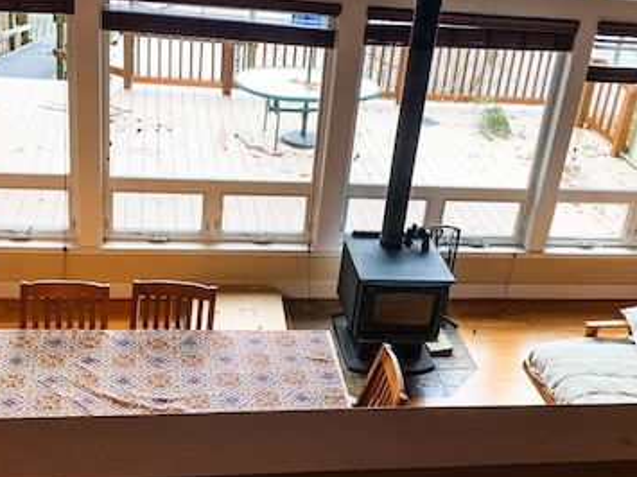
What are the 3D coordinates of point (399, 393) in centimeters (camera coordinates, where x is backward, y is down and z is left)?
(-300, 55, -29)

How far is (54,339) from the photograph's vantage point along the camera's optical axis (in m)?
3.55

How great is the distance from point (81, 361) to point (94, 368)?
8 cm

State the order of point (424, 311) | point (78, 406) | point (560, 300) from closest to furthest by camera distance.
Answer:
point (78, 406) → point (424, 311) → point (560, 300)

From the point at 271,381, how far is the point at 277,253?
2.23m

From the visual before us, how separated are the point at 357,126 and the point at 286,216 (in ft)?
2.53

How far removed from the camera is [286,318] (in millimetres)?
5436

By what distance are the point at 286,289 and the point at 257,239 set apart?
0.40 metres

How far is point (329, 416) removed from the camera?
1.98 ft

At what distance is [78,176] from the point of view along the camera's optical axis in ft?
17.0

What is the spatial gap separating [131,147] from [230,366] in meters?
2.25

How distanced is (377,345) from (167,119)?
6.29ft

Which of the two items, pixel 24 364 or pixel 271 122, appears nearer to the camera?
pixel 24 364

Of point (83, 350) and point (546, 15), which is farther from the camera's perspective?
point (546, 15)

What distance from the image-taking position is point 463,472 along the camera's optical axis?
58 cm

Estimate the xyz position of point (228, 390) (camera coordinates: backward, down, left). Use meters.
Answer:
(-3.33, 0.59, 0.35)

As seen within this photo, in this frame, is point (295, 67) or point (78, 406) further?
point (295, 67)

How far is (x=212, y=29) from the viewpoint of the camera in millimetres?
4967

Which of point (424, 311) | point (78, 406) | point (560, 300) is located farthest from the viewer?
point (560, 300)

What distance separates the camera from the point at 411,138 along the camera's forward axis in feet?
15.9

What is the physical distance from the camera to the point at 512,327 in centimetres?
567

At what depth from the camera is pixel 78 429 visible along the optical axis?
563 millimetres

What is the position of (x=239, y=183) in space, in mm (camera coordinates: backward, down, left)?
(-5464, -355, 508)
